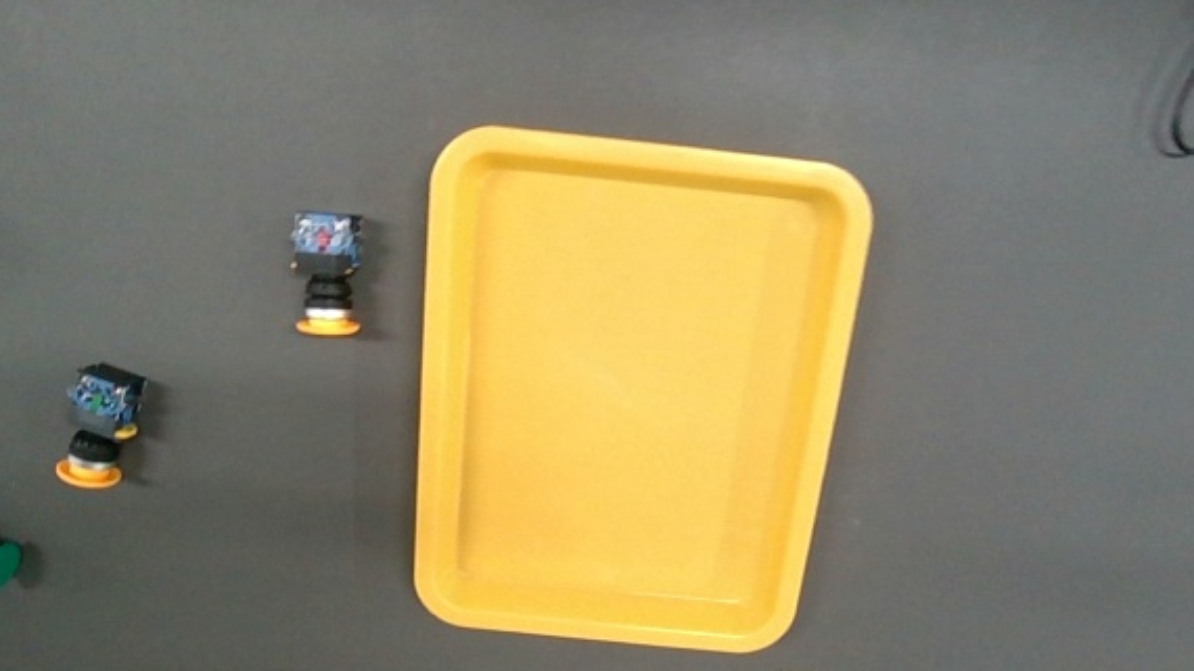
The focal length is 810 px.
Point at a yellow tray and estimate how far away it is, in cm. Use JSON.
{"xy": [643, 304], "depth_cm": 52.8}
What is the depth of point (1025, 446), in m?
0.553
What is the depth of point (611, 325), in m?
0.533
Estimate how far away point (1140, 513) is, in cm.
56.5
